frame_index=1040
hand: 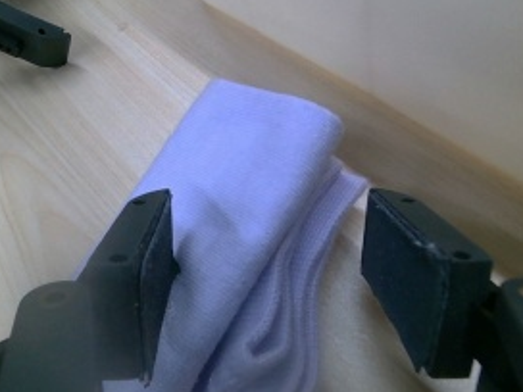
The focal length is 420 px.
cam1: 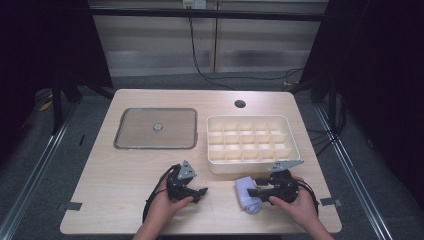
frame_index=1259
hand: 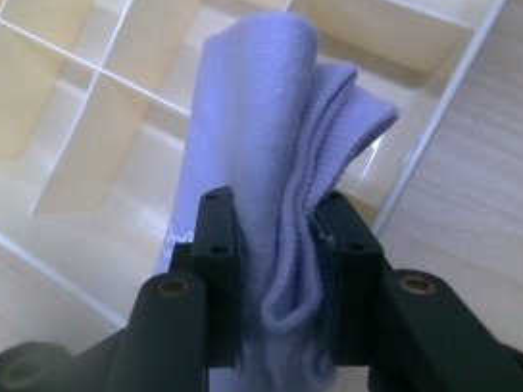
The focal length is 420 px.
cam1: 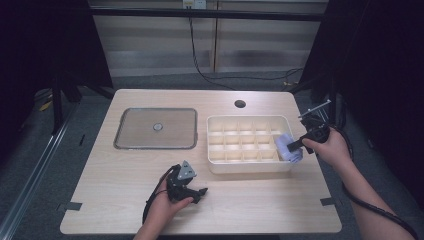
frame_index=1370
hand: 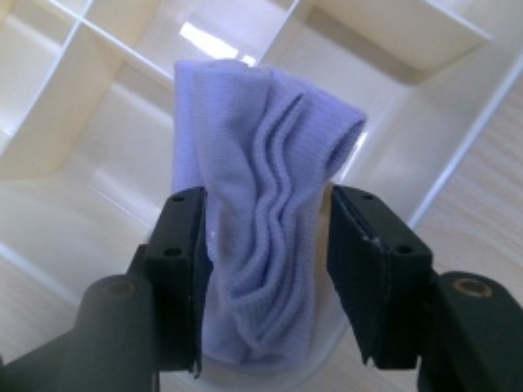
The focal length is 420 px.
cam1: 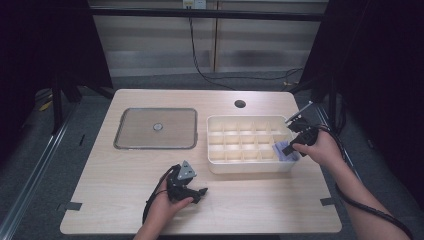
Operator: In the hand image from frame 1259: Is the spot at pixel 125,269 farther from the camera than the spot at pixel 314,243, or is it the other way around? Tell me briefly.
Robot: the spot at pixel 125,269
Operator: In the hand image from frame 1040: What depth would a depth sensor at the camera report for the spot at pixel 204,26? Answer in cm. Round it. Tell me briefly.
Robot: 18 cm from the camera.
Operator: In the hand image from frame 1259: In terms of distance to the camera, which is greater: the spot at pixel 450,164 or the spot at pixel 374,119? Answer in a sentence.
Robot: The spot at pixel 450,164 sits farther back.
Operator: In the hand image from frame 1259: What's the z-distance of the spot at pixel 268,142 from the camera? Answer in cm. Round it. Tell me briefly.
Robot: Approximately 9 cm.
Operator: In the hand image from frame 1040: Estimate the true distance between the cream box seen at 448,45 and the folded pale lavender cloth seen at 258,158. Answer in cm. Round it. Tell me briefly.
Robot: Around 5 cm.
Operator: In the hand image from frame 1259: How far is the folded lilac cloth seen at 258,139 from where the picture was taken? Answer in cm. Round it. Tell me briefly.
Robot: Close to 9 cm.
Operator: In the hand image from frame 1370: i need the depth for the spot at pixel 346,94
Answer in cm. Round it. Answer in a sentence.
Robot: It's 18 cm away.
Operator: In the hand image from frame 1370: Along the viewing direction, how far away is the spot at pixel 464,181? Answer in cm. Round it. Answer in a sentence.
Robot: It's 19 cm away.
